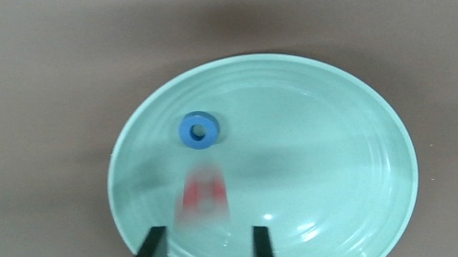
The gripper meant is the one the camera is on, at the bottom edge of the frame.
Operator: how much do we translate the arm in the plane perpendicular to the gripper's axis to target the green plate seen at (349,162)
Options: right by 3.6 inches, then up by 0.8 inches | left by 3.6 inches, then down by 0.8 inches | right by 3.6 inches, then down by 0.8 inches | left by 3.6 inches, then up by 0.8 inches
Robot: right by 3.6 inches, then up by 0.8 inches
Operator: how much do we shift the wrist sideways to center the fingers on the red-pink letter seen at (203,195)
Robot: Left by 0.4 inches
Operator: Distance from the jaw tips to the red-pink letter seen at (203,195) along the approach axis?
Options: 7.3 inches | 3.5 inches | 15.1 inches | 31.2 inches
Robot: 3.5 inches
